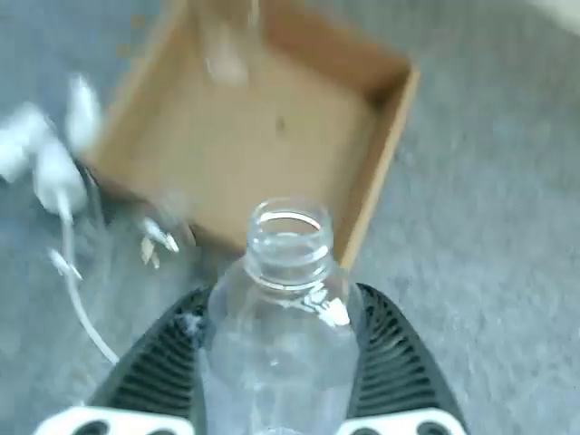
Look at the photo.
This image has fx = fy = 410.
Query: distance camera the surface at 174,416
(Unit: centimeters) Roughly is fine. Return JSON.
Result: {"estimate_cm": 8}
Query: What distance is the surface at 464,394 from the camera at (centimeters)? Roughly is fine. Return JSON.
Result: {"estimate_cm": 26}
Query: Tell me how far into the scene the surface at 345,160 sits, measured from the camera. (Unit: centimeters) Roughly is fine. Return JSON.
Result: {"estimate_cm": 29}
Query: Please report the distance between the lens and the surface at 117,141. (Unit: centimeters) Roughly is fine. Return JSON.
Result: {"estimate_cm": 23}
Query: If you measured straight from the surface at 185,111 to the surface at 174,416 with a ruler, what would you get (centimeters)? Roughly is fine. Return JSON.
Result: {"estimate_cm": 23}
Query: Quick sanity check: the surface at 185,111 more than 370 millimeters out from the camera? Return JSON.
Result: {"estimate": false}
